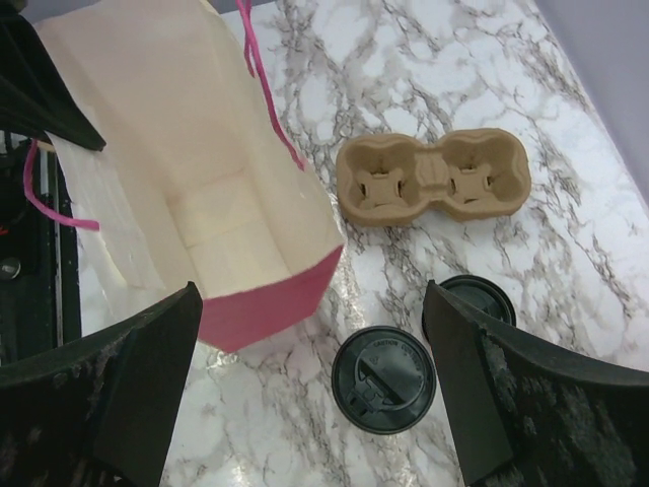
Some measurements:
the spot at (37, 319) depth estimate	48.8 cm
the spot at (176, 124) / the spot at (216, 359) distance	26.2 cm
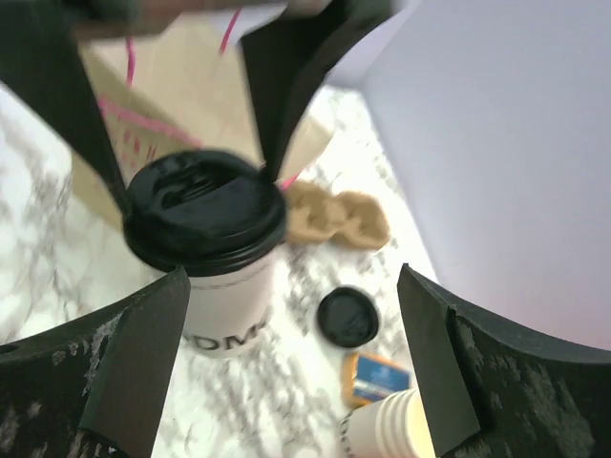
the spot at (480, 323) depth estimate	8.9 cm
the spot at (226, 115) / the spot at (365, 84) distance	61.1 cm
